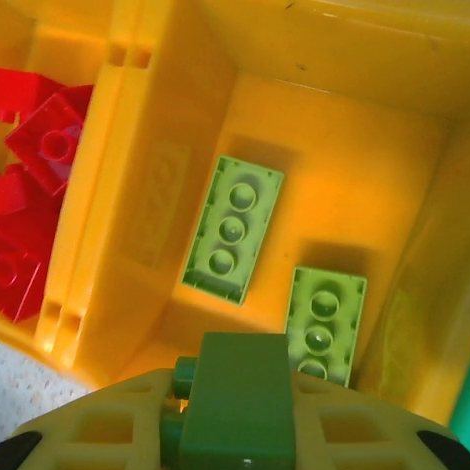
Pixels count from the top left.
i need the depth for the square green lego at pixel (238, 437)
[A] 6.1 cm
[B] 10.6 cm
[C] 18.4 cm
[A]
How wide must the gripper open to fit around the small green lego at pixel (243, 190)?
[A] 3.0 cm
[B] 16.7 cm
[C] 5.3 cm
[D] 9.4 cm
[A]
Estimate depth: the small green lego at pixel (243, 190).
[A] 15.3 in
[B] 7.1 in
[B]
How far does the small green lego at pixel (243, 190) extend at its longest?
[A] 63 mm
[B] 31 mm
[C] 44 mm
[A]
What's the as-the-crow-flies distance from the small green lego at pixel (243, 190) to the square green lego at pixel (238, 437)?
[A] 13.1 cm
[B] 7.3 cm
[A]
